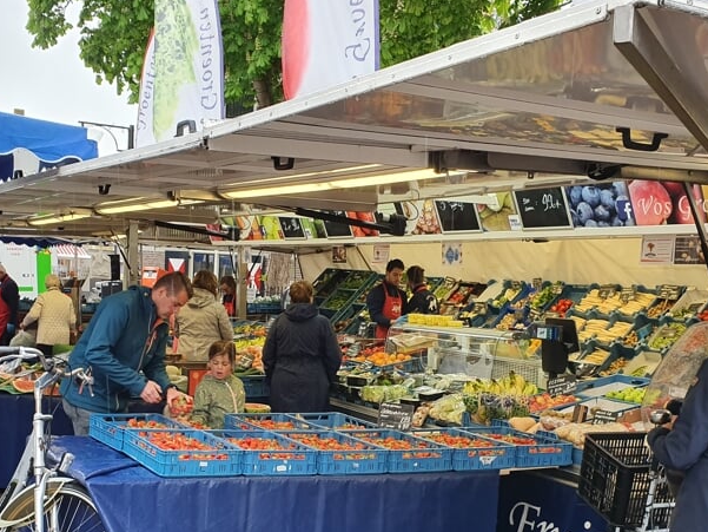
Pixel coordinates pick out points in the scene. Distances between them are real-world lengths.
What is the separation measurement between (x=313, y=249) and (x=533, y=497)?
35.8 ft

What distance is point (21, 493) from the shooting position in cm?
450

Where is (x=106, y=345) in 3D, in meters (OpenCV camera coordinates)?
(-1.44, 0.46, 5.20)

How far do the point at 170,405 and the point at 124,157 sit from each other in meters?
1.51

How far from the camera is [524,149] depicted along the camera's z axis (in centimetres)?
470

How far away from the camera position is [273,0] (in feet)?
48.3

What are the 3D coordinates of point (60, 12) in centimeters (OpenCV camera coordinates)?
(-587, -507, 1802)

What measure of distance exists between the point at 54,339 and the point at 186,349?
3.30 m

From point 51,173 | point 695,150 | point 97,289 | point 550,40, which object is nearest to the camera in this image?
point 550,40

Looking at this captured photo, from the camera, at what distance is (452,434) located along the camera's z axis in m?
5.72

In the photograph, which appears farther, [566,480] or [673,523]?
[566,480]

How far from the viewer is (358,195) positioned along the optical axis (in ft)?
25.0

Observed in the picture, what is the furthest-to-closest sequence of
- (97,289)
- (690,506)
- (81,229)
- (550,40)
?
(97,289) → (81,229) → (690,506) → (550,40)

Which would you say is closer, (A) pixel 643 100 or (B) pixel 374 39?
(A) pixel 643 100

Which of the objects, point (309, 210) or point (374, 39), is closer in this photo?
point (374, 39)

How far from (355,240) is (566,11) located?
1068cm

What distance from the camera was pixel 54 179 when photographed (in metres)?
6.64

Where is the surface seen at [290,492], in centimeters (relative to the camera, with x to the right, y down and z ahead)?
(-33, 119, 473)

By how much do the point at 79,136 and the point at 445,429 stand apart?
10.3 ft

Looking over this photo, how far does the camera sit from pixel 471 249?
12.5 metres

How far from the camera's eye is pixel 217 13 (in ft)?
26.8

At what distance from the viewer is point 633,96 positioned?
11.1 ft

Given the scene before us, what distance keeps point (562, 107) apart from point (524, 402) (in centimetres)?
371
